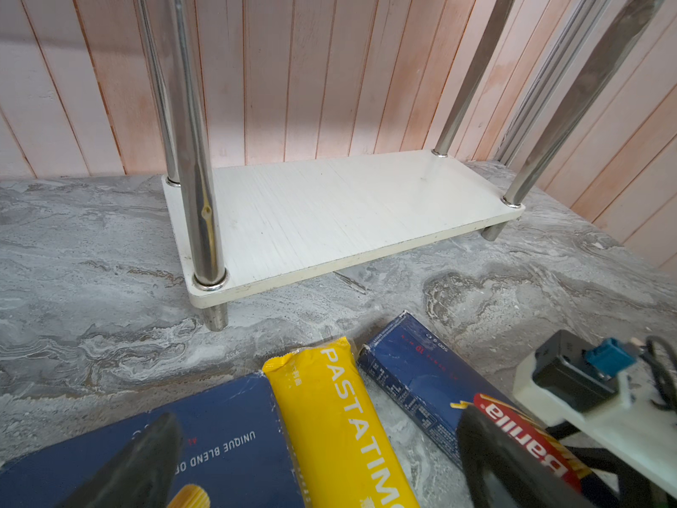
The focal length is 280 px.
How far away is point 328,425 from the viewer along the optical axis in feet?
0.713

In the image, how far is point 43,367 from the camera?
22.3cm

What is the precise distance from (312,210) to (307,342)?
14.7 centimetres

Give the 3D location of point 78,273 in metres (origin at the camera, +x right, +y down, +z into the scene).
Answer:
(-0.287, 0.020, 0.292)

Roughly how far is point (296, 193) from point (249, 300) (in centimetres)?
14.1

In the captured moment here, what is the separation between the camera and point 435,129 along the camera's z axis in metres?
0.700

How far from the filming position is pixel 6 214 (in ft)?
1.072

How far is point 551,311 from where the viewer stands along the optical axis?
41.4 cm

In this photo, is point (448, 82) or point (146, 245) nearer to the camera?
point (146, 245)

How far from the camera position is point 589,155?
0.693 metres

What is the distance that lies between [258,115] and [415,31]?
0.322 m

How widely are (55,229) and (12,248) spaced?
4.2 centimetres

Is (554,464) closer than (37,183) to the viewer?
Yes

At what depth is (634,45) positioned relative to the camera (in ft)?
1.099

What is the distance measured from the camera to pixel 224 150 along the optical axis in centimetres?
51.4

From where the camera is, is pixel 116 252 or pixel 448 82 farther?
pixel 448 82

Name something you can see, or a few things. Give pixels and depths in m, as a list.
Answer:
- wide rigatoni box (218,439): 0.157 m
- yellow-ended bag (342,418): 0.223 m

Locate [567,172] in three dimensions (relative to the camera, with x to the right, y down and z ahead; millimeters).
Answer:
(549, -183, 734)
